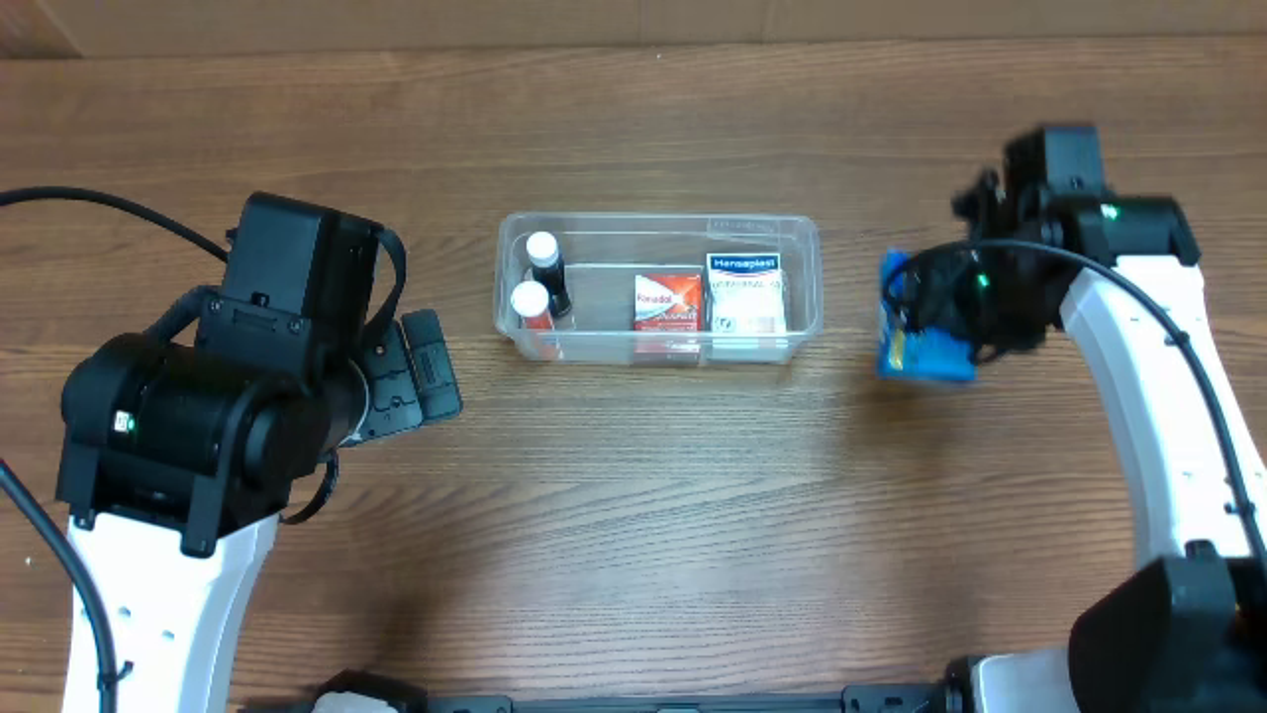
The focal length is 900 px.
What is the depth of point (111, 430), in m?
0.336
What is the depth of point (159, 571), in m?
0.338
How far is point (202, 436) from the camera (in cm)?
33.3
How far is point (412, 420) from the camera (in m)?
0.522
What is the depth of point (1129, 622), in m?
0.439
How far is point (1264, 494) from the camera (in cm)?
43.2
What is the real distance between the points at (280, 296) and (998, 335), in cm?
53.8
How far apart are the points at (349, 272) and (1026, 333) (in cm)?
52.7
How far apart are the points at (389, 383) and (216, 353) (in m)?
0.166
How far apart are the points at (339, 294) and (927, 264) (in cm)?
46.5
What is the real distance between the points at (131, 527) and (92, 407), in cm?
4.7
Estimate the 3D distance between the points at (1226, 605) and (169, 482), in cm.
44.7
